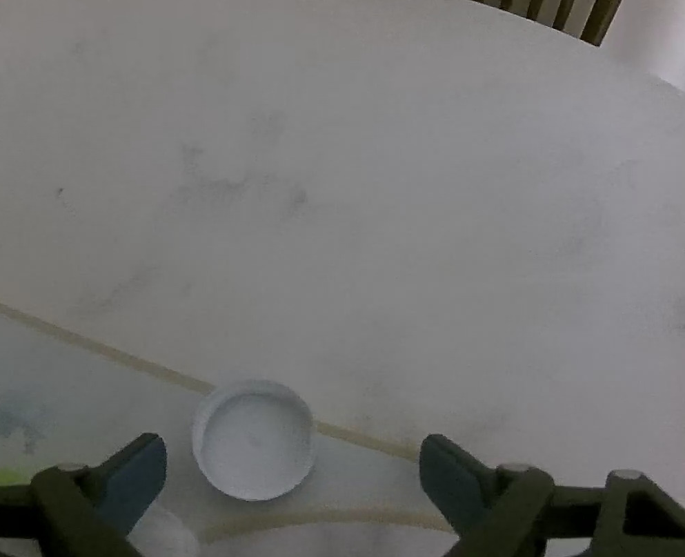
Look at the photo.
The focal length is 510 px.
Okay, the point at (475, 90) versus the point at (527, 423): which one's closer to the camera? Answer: The point at (527, 423).
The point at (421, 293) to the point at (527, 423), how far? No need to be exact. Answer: Approx. 0.06 metres.
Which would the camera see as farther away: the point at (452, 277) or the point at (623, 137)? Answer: The point at (623, 137).
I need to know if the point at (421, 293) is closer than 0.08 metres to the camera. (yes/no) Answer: No.
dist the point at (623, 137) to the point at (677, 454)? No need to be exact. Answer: Approx. 0.17 metres.
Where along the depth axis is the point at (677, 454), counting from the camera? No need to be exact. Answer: Approx. 0.16 metres.
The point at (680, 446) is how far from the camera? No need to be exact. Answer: Approx. 0.16 metres.
